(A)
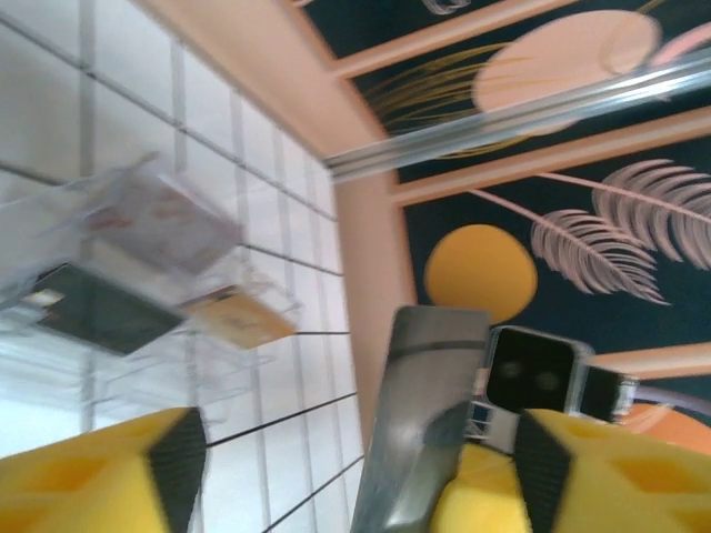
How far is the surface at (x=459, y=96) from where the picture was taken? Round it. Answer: Its depth is about 27 in.
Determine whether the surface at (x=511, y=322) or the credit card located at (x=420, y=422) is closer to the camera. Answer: Looks like the credit card located at (x=420, y=422).
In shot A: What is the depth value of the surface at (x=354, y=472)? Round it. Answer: It's about 26 in away.
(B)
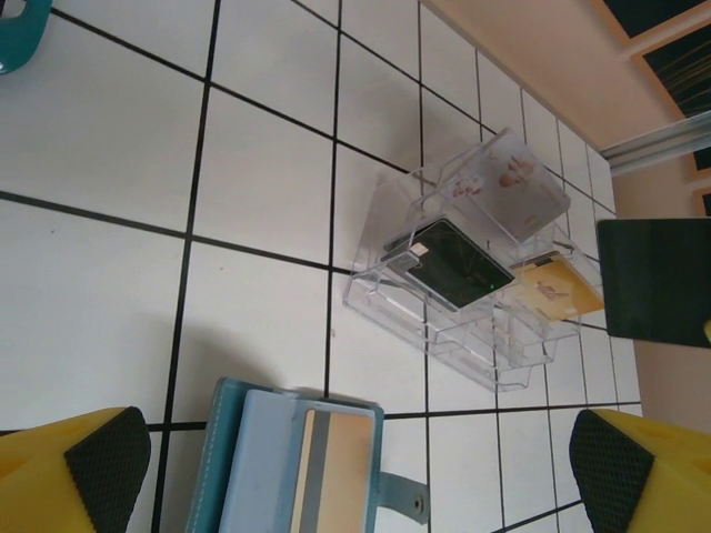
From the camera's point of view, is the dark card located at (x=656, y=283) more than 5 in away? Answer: yes
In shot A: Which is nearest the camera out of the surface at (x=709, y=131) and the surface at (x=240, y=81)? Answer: The surface at (x=240, y=81), it seems.
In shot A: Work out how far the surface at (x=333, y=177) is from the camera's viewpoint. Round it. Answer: I'd say 34 in.
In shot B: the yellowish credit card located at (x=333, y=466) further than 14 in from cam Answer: no
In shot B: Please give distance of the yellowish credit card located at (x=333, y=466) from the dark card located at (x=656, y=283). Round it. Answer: Just about 8 in.
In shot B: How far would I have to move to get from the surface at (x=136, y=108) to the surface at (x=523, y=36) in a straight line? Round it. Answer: Somewhere around 19 in.
